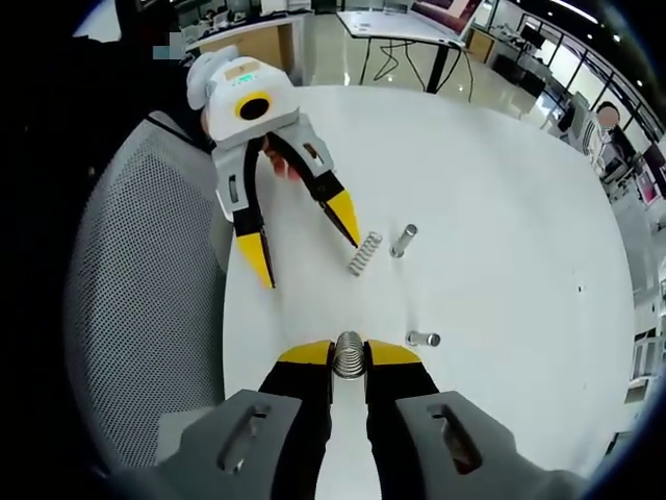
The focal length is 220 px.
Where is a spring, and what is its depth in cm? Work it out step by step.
Location: (357, 265)
Edges: (352, 273), (377, 234)
Span in the image = √((377 − 352)² + (273 − 234)²) = 46 px
Real span ≈ 5.4 cm
Distance = focal length × real span ÷ span in the image = 220 × 5.4 ÷ 46 = 25.8 cm
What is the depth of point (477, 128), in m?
0.36
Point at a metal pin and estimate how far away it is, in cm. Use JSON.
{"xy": [396, 250], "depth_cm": 23.7}
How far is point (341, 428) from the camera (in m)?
0.17
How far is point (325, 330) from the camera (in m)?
0.21
